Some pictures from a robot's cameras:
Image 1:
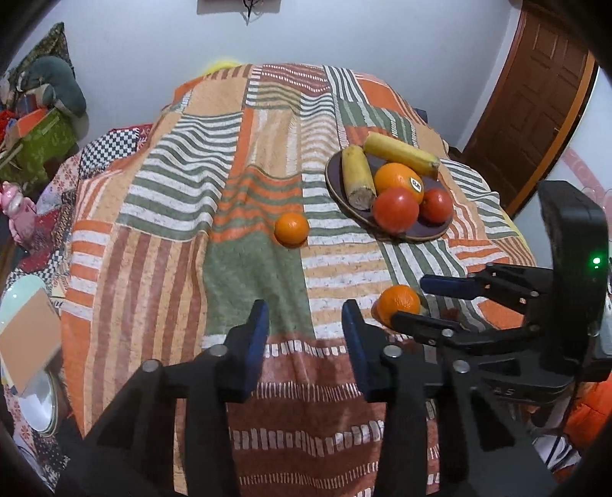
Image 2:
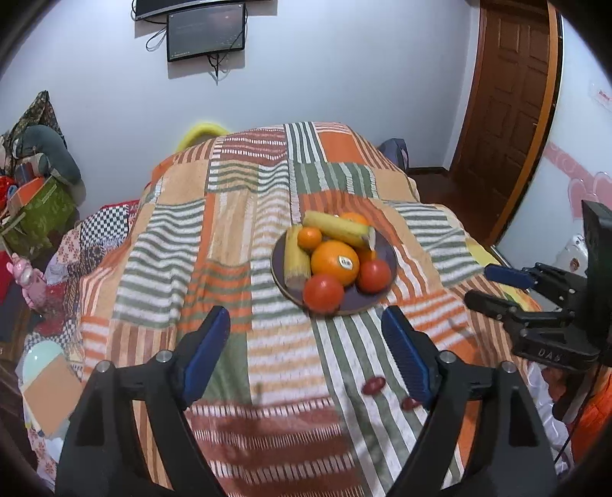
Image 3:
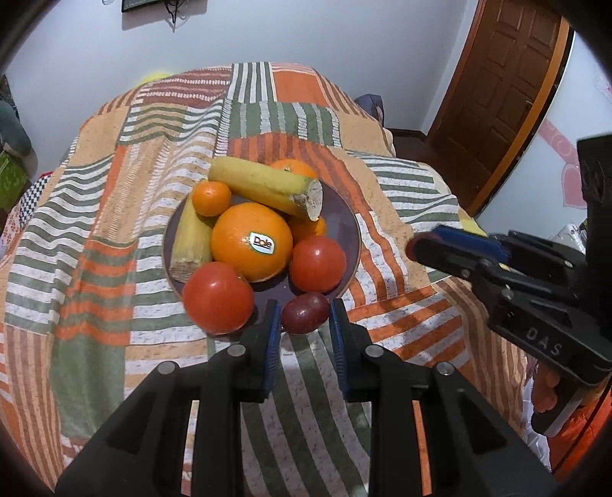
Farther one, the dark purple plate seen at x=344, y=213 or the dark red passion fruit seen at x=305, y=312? dark purple plate
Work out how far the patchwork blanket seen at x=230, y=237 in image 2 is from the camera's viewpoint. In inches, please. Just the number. 15.6
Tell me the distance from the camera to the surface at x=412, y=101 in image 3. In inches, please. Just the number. 60.8
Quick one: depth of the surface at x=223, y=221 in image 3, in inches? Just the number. 6.8
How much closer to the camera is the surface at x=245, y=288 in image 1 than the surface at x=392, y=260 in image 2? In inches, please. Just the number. 6.4
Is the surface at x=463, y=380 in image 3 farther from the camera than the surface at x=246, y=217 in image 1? no
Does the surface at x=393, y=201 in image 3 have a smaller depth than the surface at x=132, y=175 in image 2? yes
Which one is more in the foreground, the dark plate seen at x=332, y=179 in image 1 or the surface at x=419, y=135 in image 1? dark plate seen at x=332, y=179 in image 1
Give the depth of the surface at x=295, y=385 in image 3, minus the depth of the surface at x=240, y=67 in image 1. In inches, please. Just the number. -11.2
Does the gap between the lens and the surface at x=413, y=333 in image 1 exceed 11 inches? no
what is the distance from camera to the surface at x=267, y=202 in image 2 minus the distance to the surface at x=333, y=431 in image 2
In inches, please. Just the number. 10.7
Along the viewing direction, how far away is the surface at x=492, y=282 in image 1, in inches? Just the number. 5.6
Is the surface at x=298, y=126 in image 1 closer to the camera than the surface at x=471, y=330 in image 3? no
